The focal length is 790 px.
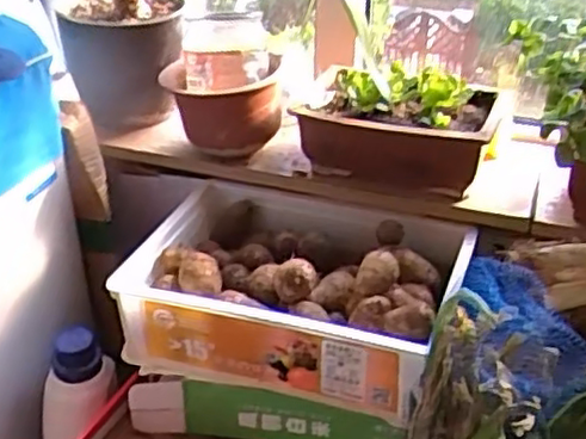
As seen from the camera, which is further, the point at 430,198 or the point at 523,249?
the point at 430,198

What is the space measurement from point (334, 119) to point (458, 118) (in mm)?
159

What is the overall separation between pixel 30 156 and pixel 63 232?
141 mm

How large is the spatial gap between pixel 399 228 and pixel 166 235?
0.939 ft

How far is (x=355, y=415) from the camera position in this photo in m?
0.872

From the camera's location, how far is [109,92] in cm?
110.9

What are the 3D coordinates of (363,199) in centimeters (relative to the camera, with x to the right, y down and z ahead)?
(9.2, -2.6, 103.1)

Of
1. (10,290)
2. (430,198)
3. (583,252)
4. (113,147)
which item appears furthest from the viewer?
(113,147)

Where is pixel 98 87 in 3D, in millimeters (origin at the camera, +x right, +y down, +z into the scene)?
(-270, -184, 1112)

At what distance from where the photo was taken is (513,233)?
95.4cm

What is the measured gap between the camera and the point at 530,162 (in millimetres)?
1098

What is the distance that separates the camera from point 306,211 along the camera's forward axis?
104.9cm

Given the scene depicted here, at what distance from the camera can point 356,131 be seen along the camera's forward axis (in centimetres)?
99.0

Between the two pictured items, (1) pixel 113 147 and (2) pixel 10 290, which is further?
(1) pixel 113 147

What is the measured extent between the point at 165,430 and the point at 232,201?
312 millimetres

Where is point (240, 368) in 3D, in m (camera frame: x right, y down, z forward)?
(-0.059, 0.167, 0.892)

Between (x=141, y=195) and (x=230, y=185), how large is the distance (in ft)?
0.429

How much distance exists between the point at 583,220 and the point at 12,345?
69.8 centimetres

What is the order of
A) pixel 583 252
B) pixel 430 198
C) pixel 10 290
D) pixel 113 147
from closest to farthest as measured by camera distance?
1. pixel 583 252
2. pixel 10 290
3. pixel 430 198
4. pixel 113 147

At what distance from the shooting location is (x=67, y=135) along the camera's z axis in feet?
3.402

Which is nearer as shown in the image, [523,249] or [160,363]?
[523,249]

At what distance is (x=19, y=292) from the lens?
925 mm

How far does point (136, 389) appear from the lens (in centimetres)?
91.9
